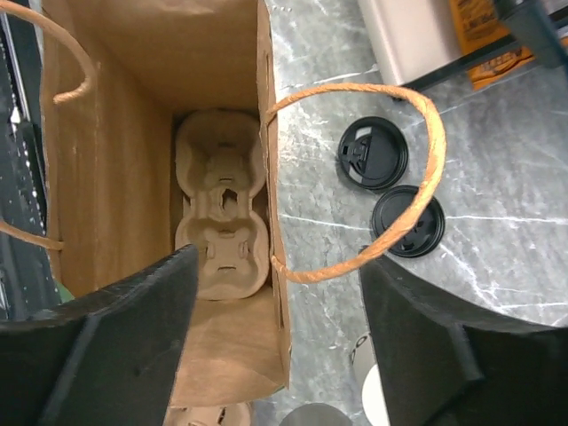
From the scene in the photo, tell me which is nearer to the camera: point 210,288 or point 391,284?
point 391,284

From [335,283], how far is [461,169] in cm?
22.4

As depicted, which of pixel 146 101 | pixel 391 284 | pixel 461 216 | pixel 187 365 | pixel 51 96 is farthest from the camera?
pixel 461 216

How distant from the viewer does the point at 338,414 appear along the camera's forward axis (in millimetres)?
432

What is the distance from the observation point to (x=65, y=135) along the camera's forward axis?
0.602ft

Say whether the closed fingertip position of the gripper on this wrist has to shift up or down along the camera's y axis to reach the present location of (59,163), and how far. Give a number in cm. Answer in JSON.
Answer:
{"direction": "up", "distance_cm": 4.3}

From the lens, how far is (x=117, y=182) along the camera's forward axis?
0.819 ft

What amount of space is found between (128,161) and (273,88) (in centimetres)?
15.0

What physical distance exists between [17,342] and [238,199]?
0.36m

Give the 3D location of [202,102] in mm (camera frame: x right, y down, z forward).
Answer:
(-93, -115, 367)

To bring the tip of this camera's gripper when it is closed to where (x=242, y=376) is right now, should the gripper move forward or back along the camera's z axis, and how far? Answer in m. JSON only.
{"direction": "forward", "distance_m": 0.040}

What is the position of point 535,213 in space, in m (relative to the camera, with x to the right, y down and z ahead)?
(0.329, 0.003, 0.464)

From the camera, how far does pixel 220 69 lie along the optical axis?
0.28 m

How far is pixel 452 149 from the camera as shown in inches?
18.09

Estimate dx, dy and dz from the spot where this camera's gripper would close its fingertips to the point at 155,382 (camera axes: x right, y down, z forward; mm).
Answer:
(-34, 31, -49)

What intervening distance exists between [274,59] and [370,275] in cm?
39.6

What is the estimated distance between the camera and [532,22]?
0.862 feet

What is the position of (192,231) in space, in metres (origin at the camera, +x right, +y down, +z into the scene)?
(-0.114, 0.023, 0.403)

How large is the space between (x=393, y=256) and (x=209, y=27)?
34.3 cm

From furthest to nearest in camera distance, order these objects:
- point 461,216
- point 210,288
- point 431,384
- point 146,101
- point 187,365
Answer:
point 461,216 > point 210,288 > point 146,101 > point 187,365 > point 431,384

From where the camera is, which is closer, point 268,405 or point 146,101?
point 146,101

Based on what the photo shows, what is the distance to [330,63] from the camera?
17.89 inches

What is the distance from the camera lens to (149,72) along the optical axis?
0.906 feet

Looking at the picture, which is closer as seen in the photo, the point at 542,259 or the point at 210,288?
the point at 210,288

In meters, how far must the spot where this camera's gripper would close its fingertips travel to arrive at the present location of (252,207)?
0.26

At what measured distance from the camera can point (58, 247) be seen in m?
0.17

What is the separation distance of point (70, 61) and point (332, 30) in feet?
1.17
